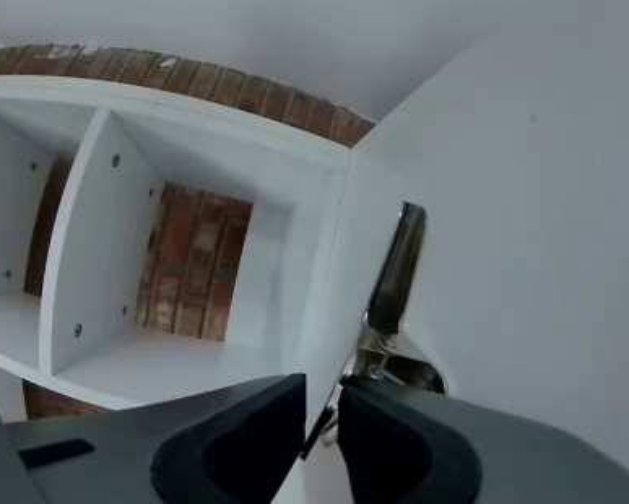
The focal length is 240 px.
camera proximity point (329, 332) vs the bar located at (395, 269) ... the bar located at (395, 269)
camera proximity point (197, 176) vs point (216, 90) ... point (197, 176)
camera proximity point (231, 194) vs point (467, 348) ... point (467, 348)
